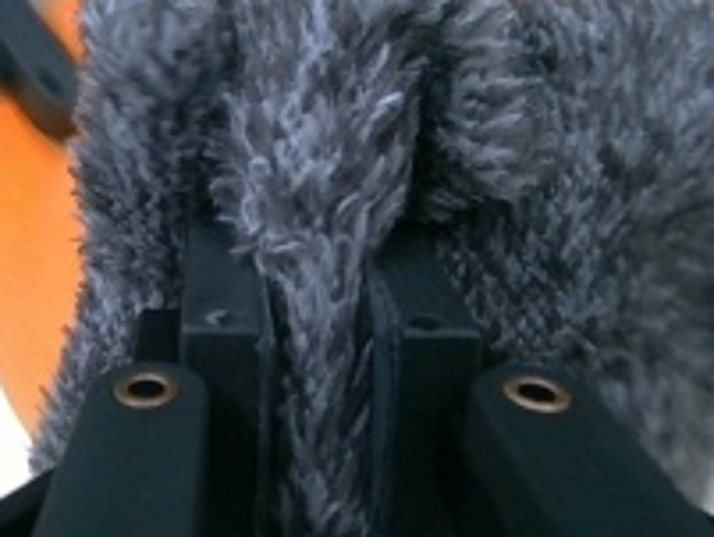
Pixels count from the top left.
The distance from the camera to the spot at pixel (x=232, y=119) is 0.078 m.
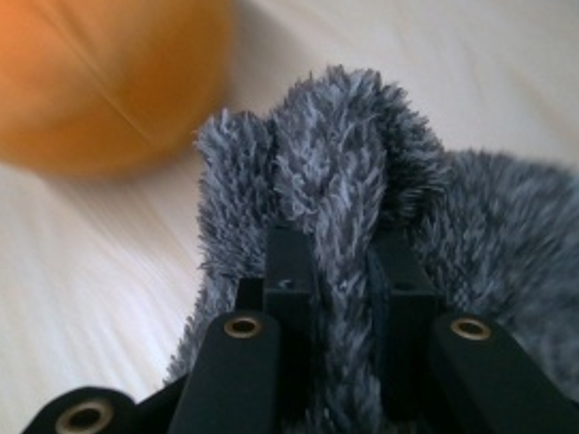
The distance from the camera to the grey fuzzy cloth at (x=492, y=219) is 0.108 m.
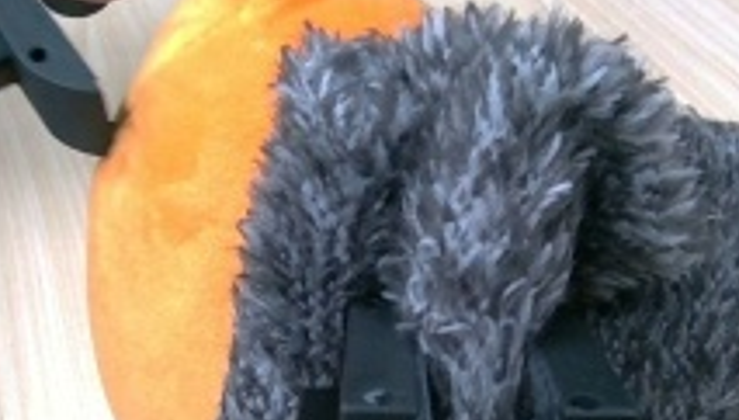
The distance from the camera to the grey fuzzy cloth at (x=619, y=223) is 0.085 m.
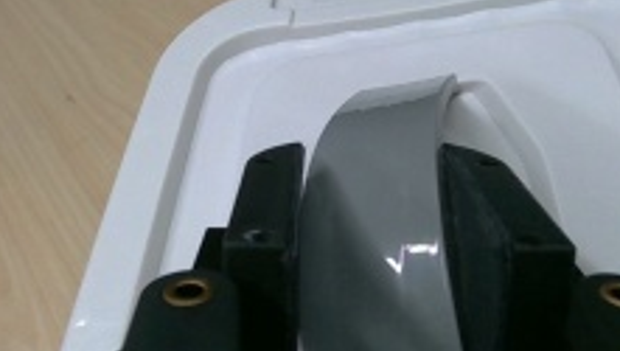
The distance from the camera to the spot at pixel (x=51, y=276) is 0.318 m.
